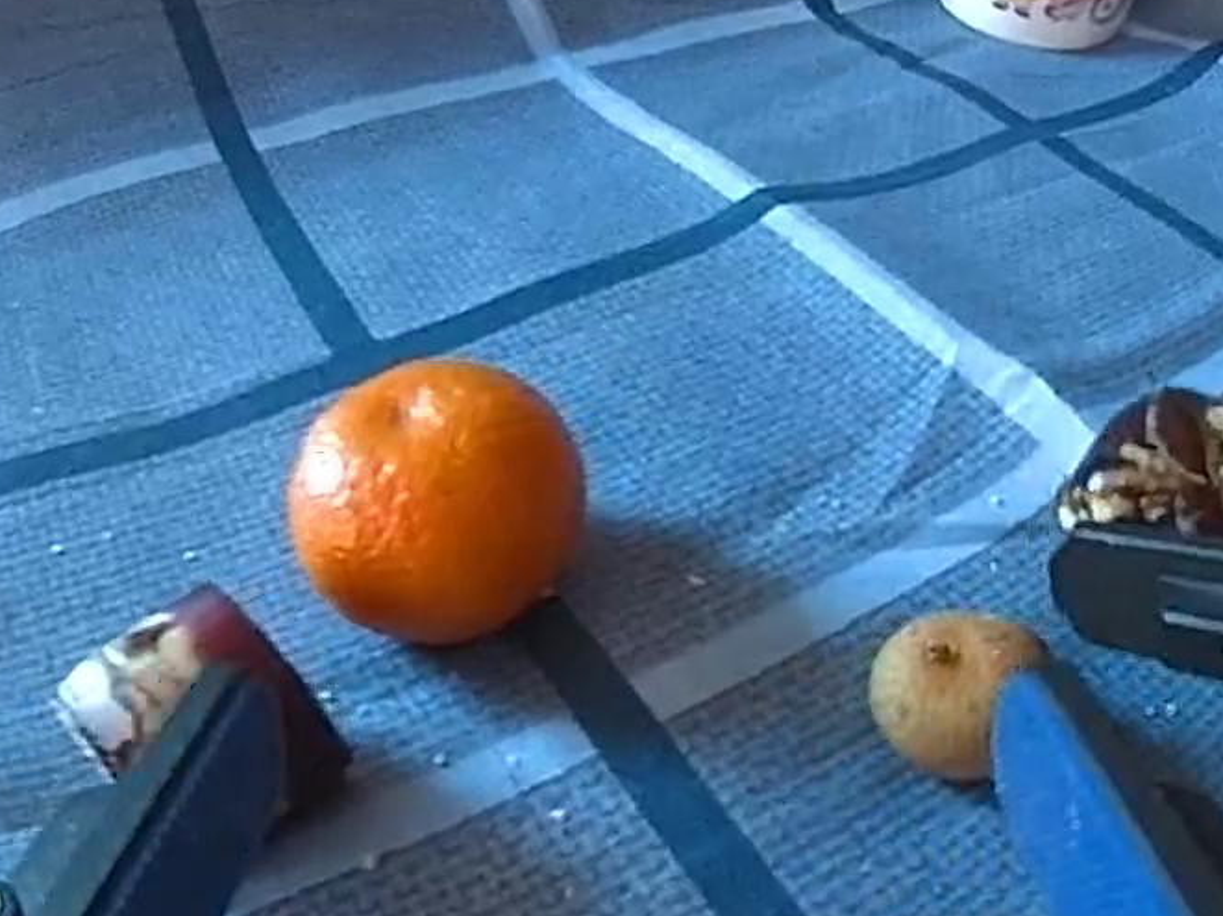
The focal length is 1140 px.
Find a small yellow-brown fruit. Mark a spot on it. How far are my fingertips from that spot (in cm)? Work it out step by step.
Where the fingertips would meet: at (629, 676), depth ≈ 13.1 cm
Small yellow-brown fruit: at (937, 680), depth ≈ 15.1 cm
Ahead = object depth - fingertip depth = 15.1 - 13.1 = 2.0 cm
Right of the fingertips ≈ 4.3 cm
Down from the fingertips ≈ 0.7 cm
Distance = √(ahead² + right² + down²) = √(2.0² + 4.3² + 0.7²) = 4.8 cm
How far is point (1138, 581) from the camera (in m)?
0.143
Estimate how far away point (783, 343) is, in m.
0.241
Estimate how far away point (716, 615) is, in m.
0.185
